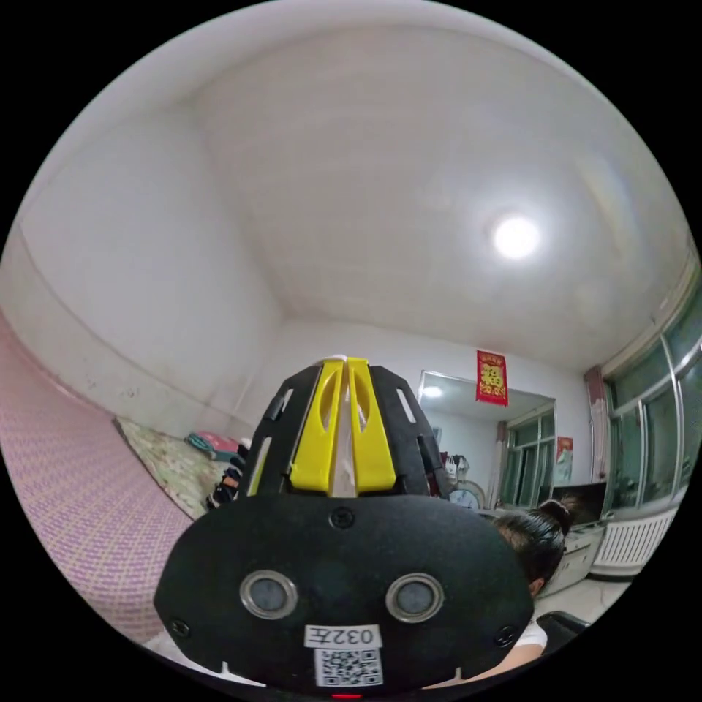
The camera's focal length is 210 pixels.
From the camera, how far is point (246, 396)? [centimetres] 297.8 centimetres
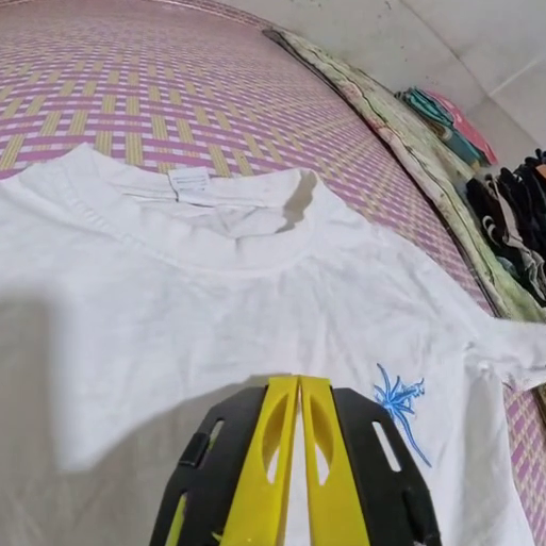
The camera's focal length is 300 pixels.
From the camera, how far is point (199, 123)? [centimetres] 39.4 centimetres
